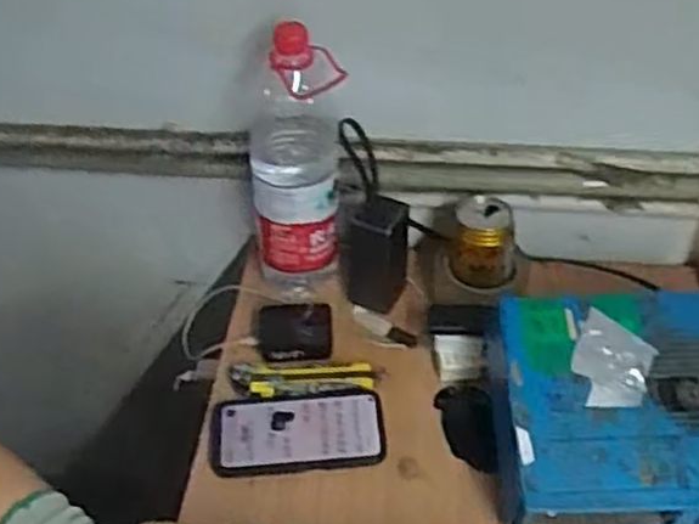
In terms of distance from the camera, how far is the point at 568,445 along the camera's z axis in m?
0.707

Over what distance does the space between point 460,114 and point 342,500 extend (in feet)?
1.393

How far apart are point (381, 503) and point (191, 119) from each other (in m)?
0.448

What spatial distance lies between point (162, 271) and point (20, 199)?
19.9cm

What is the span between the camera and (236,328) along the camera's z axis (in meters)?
0.922

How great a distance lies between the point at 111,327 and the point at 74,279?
4.22 inches

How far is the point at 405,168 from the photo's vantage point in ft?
3.016

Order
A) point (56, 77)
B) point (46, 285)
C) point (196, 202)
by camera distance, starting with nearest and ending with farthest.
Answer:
point (56, 77) → point (196, 202) → point (46, 285)

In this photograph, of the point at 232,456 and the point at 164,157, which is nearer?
the point at 232,456

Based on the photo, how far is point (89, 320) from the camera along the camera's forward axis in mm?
1176

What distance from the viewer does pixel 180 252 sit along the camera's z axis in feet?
3.522

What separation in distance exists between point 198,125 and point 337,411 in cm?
34.3

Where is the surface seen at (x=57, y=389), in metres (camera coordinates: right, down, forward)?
(-0.433, 0.190, 1.264)

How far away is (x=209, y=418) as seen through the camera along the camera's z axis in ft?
2.793

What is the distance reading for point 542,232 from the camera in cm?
100.2

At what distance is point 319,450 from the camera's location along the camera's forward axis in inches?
31.42

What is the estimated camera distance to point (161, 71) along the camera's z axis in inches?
34.95

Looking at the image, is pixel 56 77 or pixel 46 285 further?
pixel 46 285

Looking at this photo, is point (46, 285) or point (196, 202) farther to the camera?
point (46, 285)

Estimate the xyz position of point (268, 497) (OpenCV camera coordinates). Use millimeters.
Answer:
(-76, 221, 801)

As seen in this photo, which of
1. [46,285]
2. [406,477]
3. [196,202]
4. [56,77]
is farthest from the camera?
[46,285]

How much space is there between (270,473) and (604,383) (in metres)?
0.317

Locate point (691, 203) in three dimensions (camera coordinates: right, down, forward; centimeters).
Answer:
(36.9, -6.3, 91.9)
